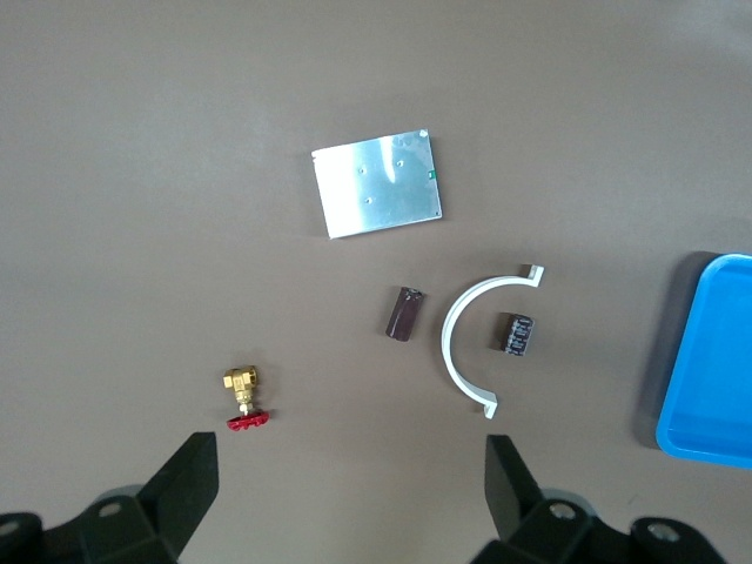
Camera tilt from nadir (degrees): 9°
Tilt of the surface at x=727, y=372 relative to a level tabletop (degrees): 0°
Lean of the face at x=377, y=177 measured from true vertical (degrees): 88°
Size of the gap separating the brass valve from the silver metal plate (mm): 198 mm
